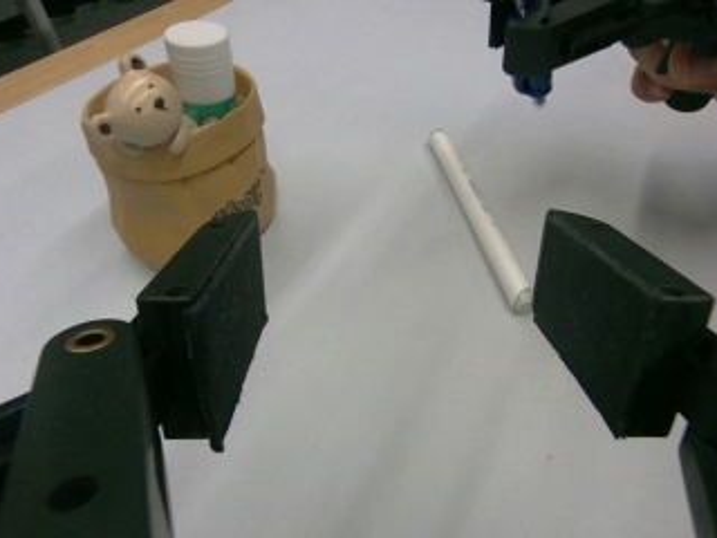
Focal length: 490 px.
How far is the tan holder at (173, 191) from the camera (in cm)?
22.1
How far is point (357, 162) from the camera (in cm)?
31.4
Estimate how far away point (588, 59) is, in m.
0.41
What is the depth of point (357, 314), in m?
0.23
